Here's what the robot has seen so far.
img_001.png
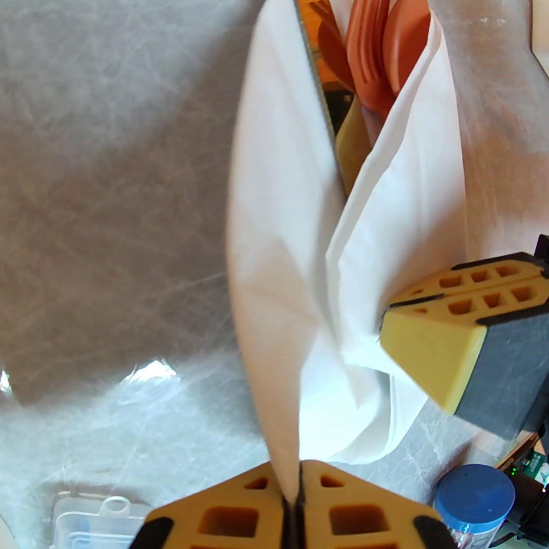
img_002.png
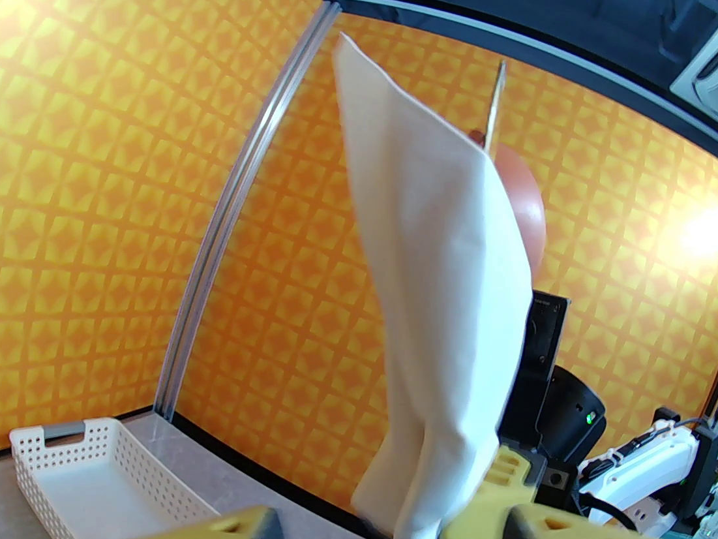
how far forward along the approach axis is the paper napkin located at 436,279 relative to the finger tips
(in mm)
33mm
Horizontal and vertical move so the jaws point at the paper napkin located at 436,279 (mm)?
20mm right, 40mm up
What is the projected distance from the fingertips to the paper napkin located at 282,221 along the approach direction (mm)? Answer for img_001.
52mm
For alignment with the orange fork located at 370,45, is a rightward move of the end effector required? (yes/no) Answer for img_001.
yes
